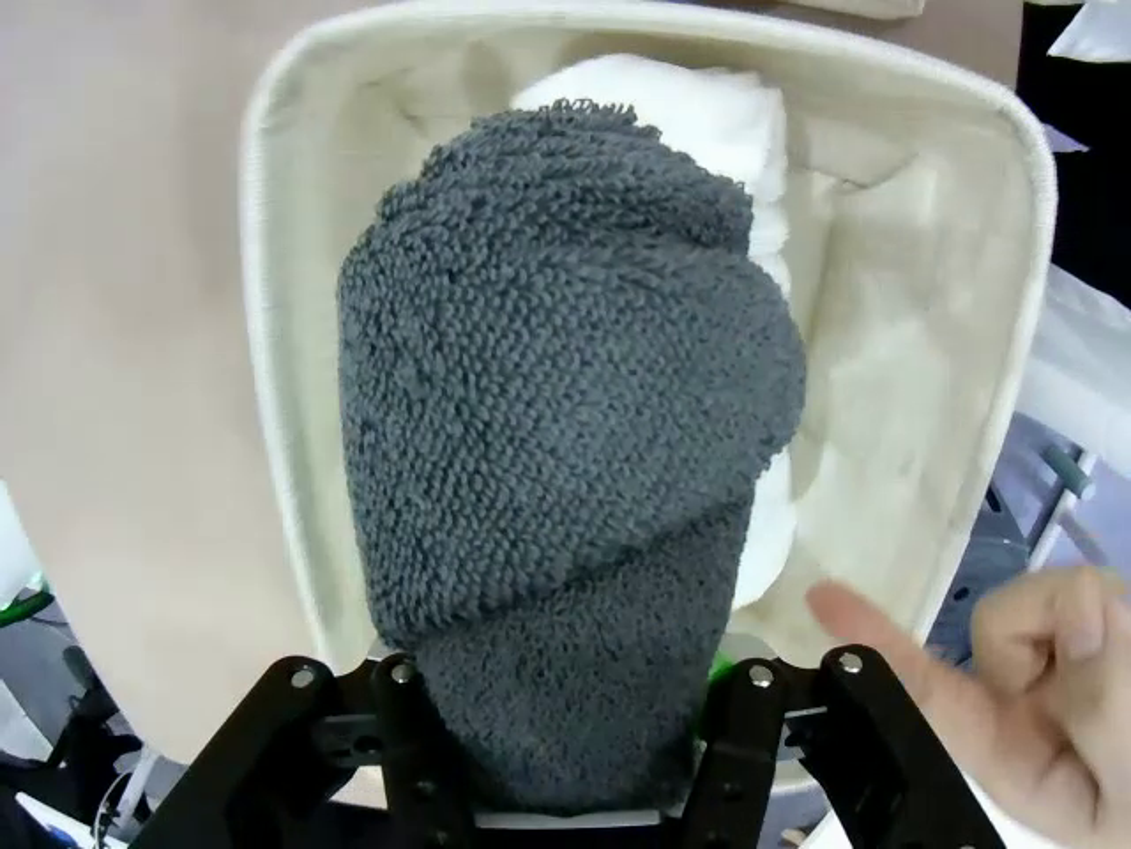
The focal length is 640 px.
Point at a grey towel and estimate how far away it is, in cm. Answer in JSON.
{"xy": [564, 443], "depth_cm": 8.3}
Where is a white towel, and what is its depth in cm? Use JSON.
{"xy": [707, 131], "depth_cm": 15.7}
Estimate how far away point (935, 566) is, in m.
0.20
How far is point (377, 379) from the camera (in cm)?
8.5
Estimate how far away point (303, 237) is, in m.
0.16
